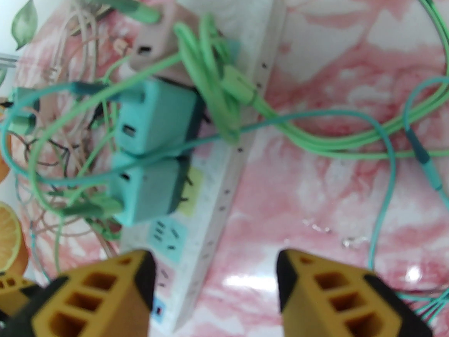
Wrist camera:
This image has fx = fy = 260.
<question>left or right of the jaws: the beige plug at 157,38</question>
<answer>left</answer>
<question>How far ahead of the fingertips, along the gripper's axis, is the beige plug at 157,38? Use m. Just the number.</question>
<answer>0.070</answer>
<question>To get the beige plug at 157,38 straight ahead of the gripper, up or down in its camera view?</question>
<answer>up</answer>
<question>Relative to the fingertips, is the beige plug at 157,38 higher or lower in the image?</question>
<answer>higher</answer>
